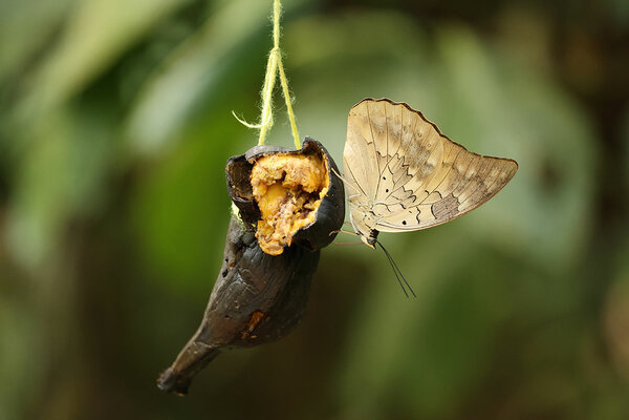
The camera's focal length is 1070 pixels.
At what distance from the camera does the blackened banana peel appear?
Answer:
approx. 0.378 m
Tell me the distance from the viewpoint to the butterfly.
Answer:
approx. 0.380 m
Work out how far pixel (239, 247) is from the camera's viewpoint.
Answer:
approx. 0.384 m
